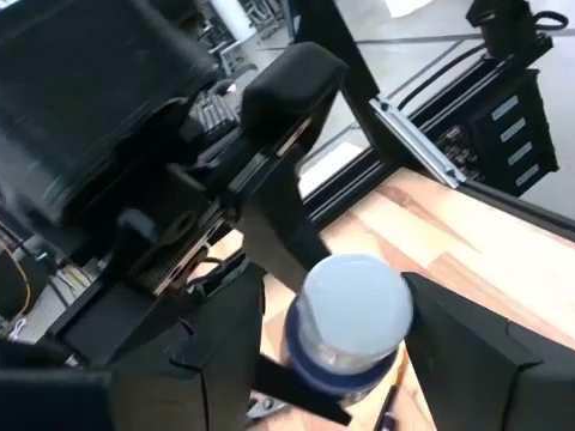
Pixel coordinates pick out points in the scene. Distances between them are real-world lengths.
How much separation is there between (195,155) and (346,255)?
6.5 cm

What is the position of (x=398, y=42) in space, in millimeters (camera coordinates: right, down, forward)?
(981, -1532, 3405)

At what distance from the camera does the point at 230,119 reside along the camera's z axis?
940 millimetres

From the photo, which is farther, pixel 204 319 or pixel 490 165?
pixel 490 165

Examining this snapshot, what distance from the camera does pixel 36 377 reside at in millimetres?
35

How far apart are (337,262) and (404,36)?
3774mm

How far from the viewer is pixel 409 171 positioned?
0.52m

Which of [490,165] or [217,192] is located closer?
[217,192]

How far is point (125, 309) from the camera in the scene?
0.380 feet

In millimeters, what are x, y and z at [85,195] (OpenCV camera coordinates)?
(-46, -5, 90)

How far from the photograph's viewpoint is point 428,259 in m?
0.39

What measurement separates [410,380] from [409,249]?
0.483 feet

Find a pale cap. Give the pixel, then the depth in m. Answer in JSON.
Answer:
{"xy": [352, 304], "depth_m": 0.090}

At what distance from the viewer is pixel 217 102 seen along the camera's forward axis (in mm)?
1178

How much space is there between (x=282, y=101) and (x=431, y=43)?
3274mm

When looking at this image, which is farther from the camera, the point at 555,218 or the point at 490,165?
the point at 490,165

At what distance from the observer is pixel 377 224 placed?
0.47 meters

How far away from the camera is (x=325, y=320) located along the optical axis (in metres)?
0.09
